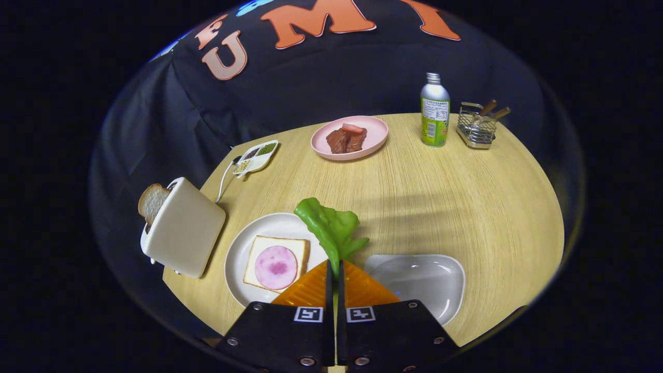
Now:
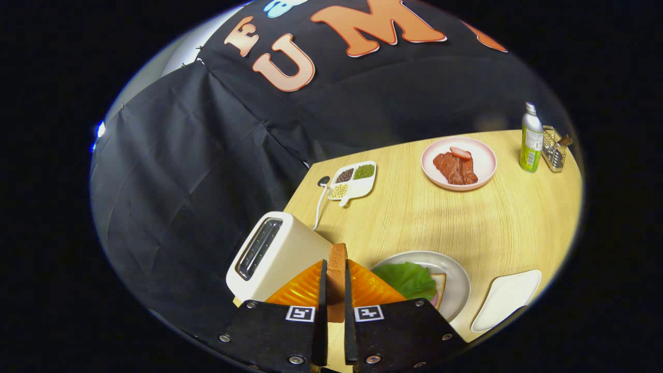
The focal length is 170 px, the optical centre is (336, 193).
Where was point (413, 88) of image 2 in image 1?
[327, 74]
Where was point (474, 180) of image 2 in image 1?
[356, 150]
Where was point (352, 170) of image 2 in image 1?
[259, 148]
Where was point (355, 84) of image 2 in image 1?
[277, 72]
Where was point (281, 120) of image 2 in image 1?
[213, 107]
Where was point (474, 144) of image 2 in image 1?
[370, 121]
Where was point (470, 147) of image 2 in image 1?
[366, 124]
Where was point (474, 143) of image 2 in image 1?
[371, 120]
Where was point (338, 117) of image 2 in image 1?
[260, 103]
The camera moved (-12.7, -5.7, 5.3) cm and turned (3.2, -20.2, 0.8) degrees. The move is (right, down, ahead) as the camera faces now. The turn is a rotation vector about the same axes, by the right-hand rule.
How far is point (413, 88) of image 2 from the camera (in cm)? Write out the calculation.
Match in image 1: (327, 74)
Lens distortion: too large to triangulate
Estimated depth: about 42.0 cm
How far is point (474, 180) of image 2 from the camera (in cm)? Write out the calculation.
Match in image 1: (356, 150)
Lens distortion: too large to triangulate
Estimated depth: about 27.6 cm
